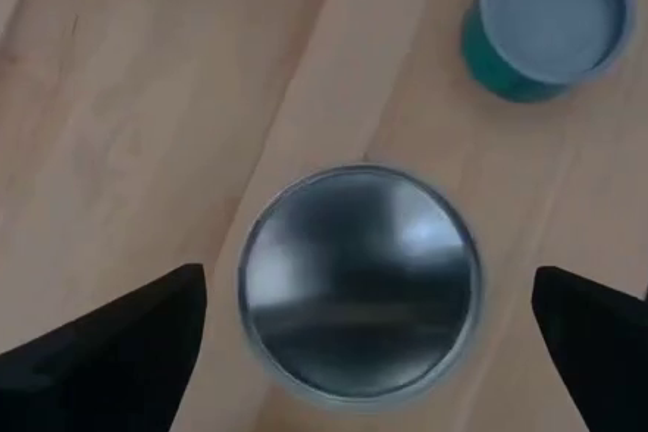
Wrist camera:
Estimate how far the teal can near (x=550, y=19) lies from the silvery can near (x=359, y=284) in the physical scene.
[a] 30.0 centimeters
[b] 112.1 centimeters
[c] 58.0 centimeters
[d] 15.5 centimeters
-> d
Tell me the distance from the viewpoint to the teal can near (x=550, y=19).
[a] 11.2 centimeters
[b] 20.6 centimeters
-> b
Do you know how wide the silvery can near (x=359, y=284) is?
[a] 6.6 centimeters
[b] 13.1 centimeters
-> a
